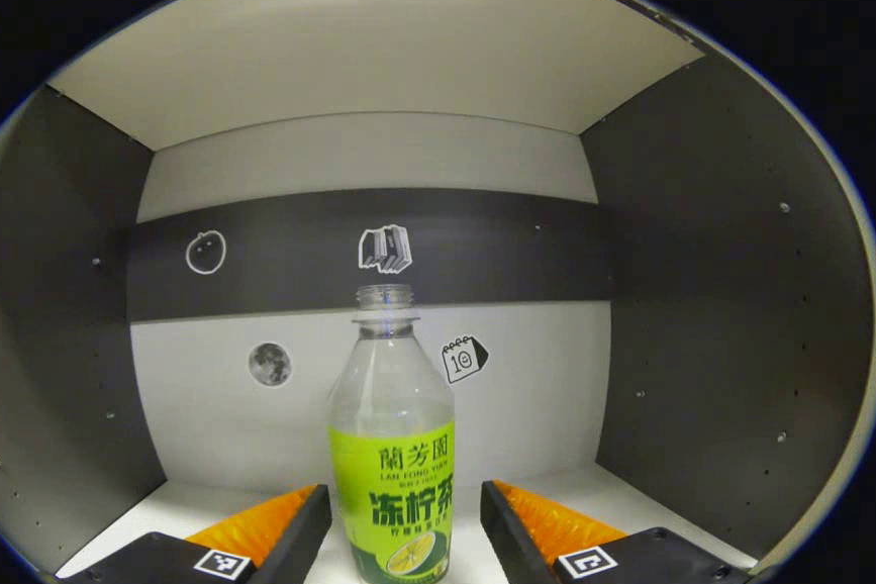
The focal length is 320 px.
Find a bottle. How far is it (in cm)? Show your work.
Location: (390, 396)
Opposite edges: (329, 438), (454, 438)
Size in pixels = 454 - 329 = 125 px
Physical size ≈ 5.6 cm
Depth = focal length * physical size / size in pixels = 320 * 5.6 / 125 = 14.3 cm
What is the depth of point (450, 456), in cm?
14.2
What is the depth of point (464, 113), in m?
0.259
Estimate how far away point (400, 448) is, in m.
0.128
